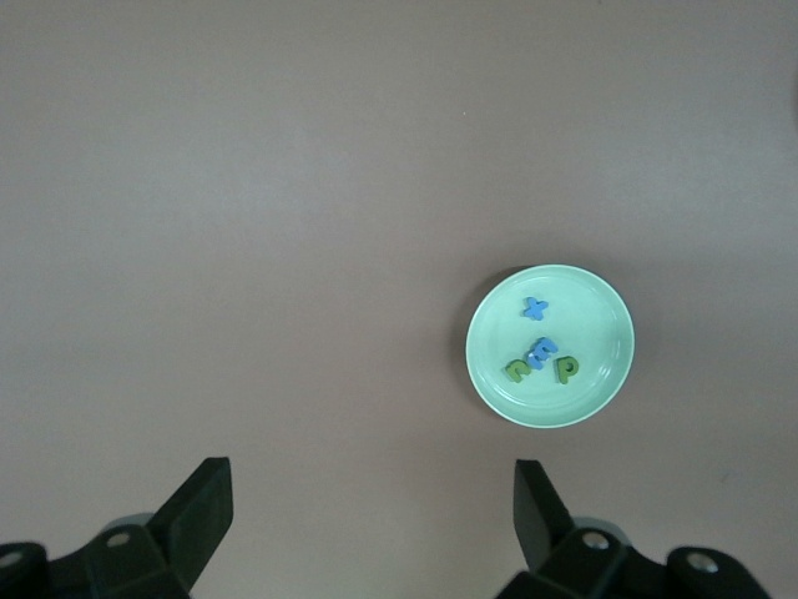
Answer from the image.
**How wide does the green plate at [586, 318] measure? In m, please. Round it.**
0.20 metres.

